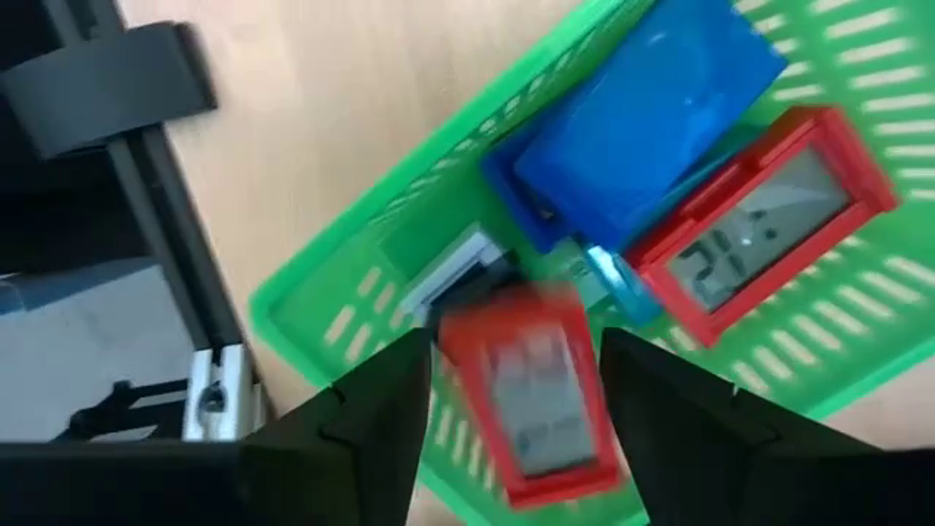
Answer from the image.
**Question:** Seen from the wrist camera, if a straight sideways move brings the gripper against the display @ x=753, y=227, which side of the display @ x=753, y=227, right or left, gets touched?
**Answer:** left

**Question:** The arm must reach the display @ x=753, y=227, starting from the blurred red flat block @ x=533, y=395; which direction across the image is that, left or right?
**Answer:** right

